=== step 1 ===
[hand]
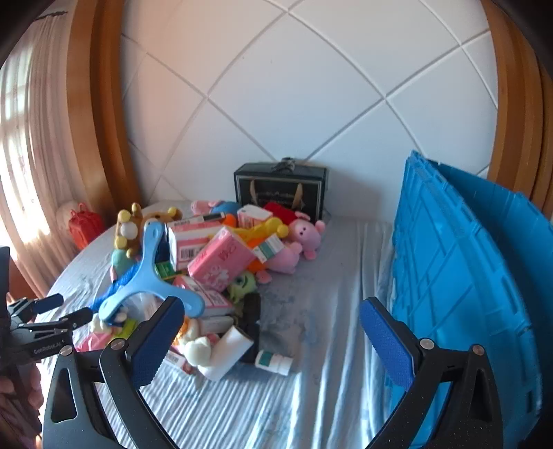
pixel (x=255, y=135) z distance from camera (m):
0.489
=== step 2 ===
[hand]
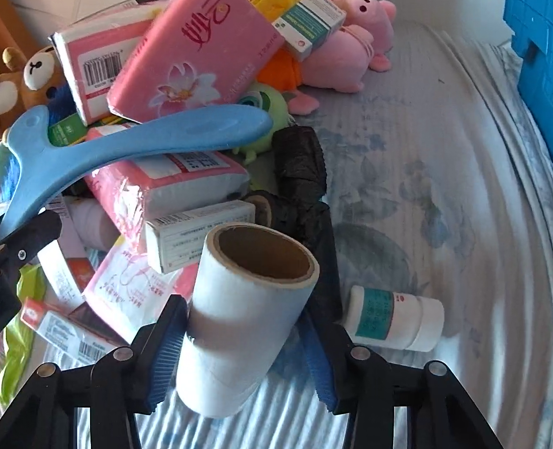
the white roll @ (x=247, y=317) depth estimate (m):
0.086
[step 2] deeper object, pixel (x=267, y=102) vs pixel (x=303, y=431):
pixel (x=267, y=102)
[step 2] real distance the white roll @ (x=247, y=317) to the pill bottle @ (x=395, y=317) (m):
0.102
